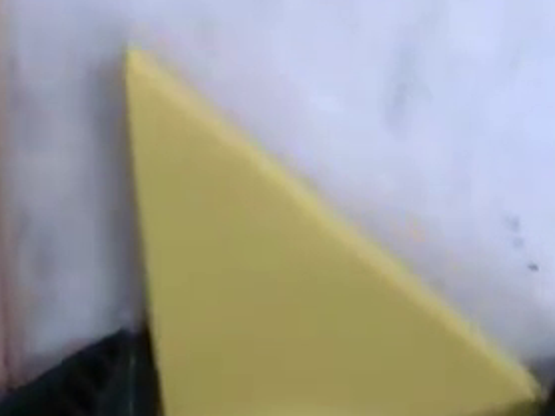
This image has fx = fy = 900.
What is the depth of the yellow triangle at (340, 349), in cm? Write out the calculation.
Real size ≈ 3.9 cm
Endpoints: (158, 372), (477, 333)
Size in pixels = √((477 - 158)² + (372 - 333)²) = 321 px
Distance from the camera = focal length · real size / size in pixels = 900 · 3.9 / 321 = 10.9 cm
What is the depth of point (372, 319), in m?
0.108
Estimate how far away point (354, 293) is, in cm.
10.7
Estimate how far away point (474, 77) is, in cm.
10.0
